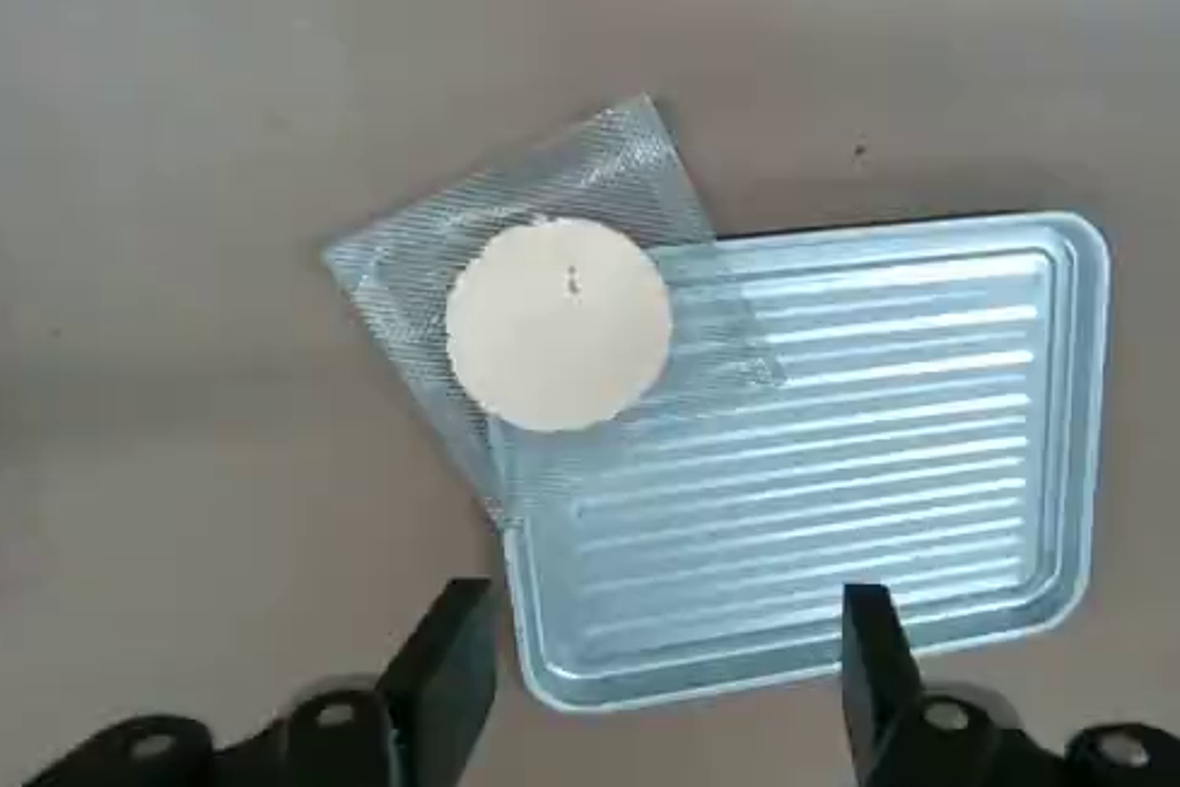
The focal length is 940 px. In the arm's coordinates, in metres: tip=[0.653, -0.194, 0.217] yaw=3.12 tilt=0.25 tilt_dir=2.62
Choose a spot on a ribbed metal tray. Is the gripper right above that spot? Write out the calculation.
Ribbed metal tray: at (918, 459)
Going straight down, the gripper lands at: (585, 320)
Offset right in the picture ≈ 0.142 m
Offset up in the picture ≈ -0.074 m
Picture right, in the arm's axes = (cos(yaw), sin(yaw)) = (cos(3.12), sin(3.12)) = (-1.000, 0.022)
Picture up, in the arm's axes = (-sin(yaw), cos(yaw)) = (-0.022, -1.000)
Move = offset right × picture right + offset up × picture up = 0.142 × (-1.000, 0.022) + (-0.074) × (-0.022, -1.000) = (-0.140, 0.077) m
Goal = tip + move = (0.653, -0.194) + (-0.140, 0.077) = (0.513, -0.117) m
Length of the move = √((-0.140)² + 0.077²) = 0.160 m
Lined up (within 0.02 m)? 0.160 ≥ 0.02, so no
